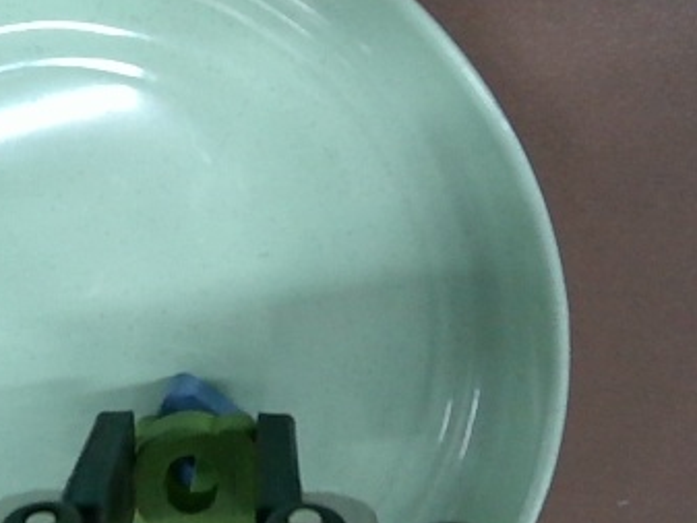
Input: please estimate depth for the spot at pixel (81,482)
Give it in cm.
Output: 13.1
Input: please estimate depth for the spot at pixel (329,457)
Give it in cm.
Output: 18.8
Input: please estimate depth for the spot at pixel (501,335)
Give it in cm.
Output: 16.8
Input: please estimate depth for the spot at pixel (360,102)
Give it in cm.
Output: 15.9
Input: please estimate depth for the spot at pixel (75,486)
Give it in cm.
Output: 13.0
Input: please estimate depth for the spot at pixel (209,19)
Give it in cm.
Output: 15.2
